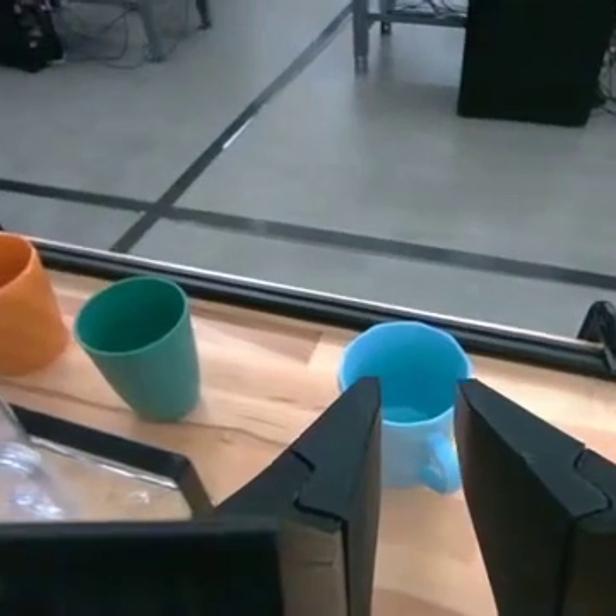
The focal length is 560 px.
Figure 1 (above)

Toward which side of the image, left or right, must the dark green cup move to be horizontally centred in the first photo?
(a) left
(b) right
(b)
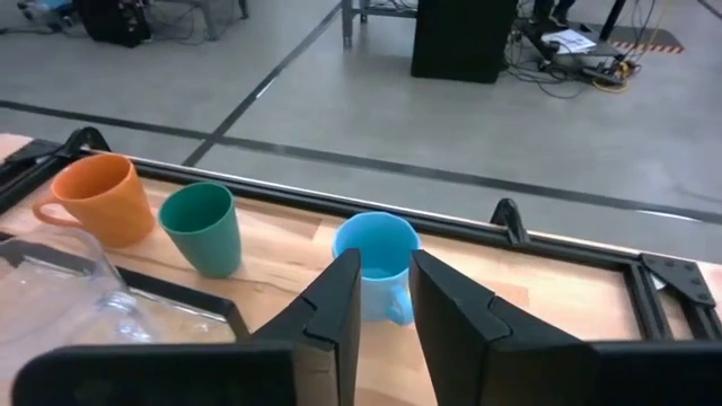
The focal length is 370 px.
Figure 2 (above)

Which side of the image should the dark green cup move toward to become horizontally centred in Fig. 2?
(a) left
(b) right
(b)
